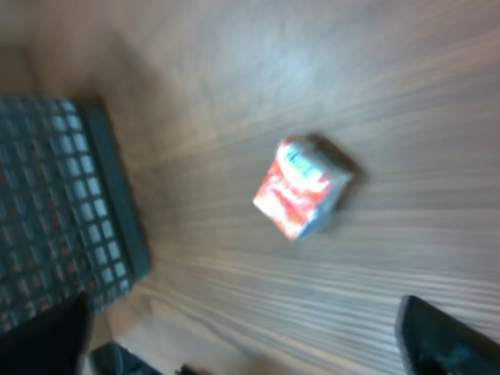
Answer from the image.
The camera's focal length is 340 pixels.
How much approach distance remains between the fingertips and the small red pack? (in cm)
Along the gripper's pointing direction, the small red pack lies ahead of the fingertips by 16.0 centimeters.
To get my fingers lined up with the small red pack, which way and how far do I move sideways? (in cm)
The lateral shift required before the jaws line up with the small red pack is 4.5 centimeters right.
